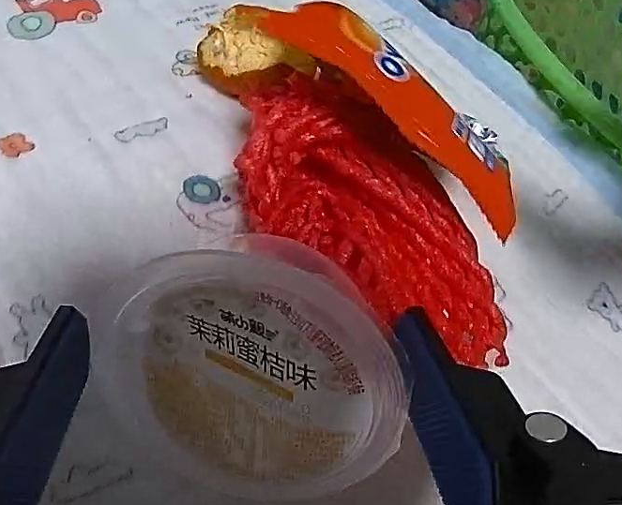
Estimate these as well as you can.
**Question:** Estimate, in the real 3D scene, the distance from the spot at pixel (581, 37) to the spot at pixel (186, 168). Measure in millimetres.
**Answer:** 421

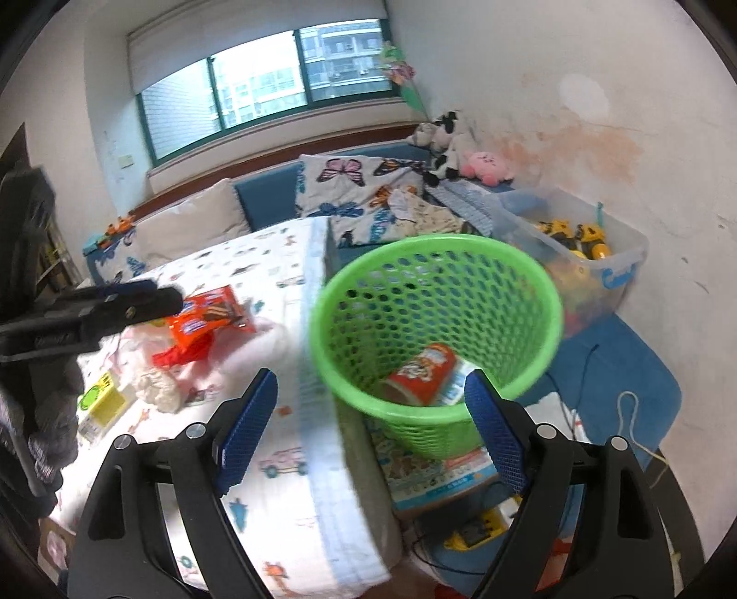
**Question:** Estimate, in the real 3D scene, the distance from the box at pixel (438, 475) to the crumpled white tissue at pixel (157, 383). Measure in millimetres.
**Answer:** 415

